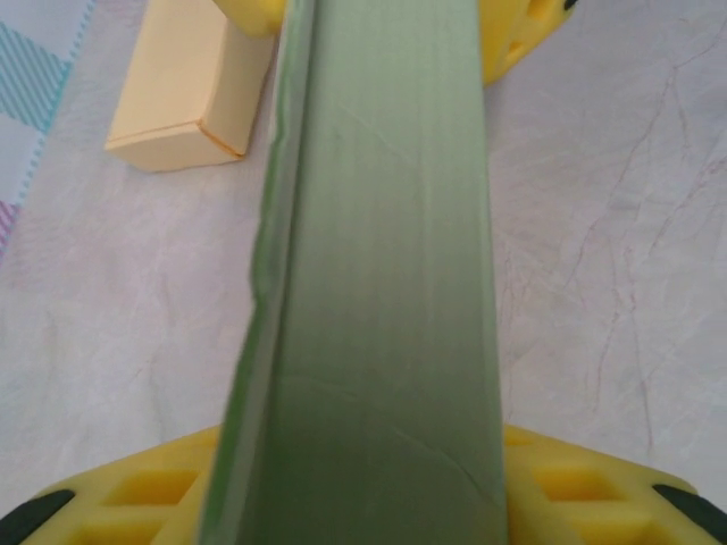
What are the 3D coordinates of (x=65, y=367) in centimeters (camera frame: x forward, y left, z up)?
(34.4, 22.7, -7.3)

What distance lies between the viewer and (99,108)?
0.42 metres

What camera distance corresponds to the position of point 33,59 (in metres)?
0.48

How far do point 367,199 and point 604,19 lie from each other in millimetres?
211

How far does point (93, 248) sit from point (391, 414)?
38.0 cm

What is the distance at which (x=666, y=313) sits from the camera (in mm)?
169

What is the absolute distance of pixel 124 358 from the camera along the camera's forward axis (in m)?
0.31

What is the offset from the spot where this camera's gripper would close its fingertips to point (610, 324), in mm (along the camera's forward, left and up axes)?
(84, -100, 15)

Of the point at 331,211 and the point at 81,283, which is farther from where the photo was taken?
the point at 81,283

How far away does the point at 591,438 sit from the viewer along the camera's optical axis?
6.68 inches

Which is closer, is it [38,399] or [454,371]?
[454,371]

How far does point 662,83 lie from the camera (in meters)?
0.19

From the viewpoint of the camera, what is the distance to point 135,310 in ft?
1.05

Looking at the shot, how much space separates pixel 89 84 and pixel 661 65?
488 mm

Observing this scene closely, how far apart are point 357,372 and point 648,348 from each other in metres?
0.15

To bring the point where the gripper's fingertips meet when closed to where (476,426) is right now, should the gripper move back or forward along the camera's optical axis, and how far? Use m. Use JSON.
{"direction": "back", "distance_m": 0.030}

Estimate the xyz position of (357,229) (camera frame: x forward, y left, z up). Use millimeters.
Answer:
(69, 0, 7)

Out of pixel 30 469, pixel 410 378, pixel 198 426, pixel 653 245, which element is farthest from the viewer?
pixel 30 469

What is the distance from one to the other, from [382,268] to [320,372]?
1.8cm

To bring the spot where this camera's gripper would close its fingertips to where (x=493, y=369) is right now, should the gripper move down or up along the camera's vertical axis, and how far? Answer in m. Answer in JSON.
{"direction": "up", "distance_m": 0.021}

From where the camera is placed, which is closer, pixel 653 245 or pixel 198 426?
pixel 653 245

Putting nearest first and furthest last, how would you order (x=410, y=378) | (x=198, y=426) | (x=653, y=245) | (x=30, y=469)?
(x=410, y=378)
(x=653, y=245)
(x=198, y=426)
(x=30, y=469)

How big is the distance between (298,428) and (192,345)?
245mm

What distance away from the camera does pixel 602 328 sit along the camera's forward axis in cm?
17.7

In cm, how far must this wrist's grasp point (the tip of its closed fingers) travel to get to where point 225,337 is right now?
19.7

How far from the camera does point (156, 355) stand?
0.30 meters

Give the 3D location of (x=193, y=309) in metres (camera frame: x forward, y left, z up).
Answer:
(0.292, 0.107, -0.023)
